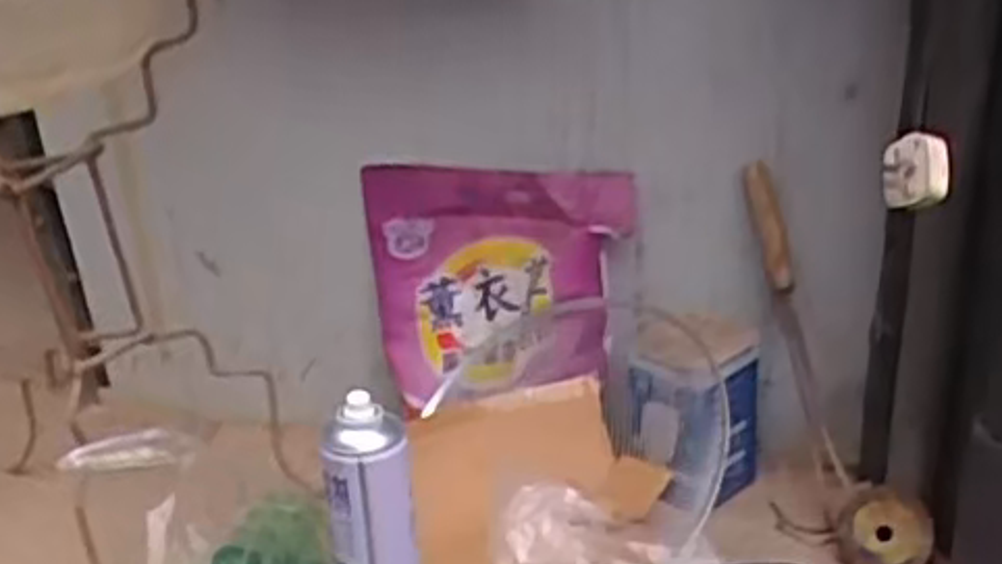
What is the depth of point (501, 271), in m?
1.273
